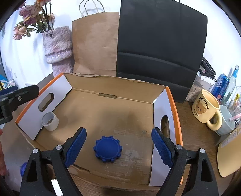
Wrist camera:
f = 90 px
The distance between the camera and the surface at x=144, y=54 comes out to 8.6 inches.
For the box near x=114, y=111 versus the surface at x=120, y=163, closer to the camera is the surface at x=120, y=163.
The vector from the box near x=114, y=111 to the blue knobbed lid near x=107, y=150 has a length of 4.2 inches.
The depth of the blue knobbed lid near x=107, y=150 is 5.9 inches.
Looking through the camera, the surface at x=68, y=33 is about 10.1 inches away.
The camera is separated from the surface at x=187, y=147 by 6.3 inches.
